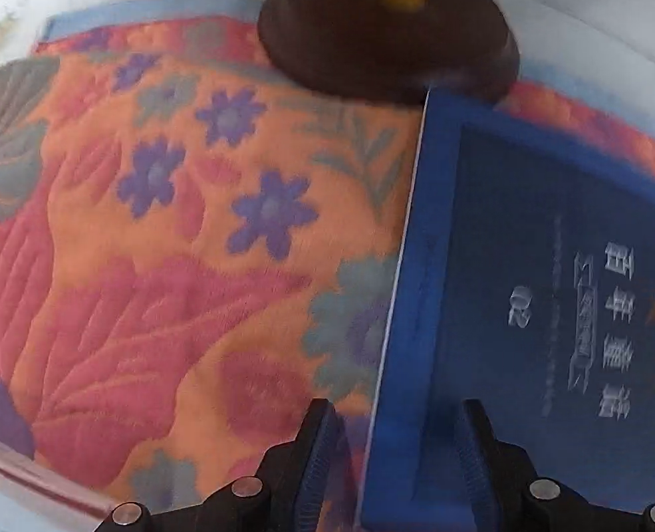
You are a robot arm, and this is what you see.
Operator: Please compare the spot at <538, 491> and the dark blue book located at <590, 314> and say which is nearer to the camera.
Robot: spot at <538, 491>
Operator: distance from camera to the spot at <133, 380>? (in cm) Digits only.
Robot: 12
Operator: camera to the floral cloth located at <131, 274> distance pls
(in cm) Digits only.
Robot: 13
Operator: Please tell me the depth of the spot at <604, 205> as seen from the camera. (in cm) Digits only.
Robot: 15
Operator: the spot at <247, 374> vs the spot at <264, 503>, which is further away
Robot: spot at <247, 374>
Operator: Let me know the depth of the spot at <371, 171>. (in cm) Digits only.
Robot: 14
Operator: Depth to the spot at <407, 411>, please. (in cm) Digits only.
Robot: 12
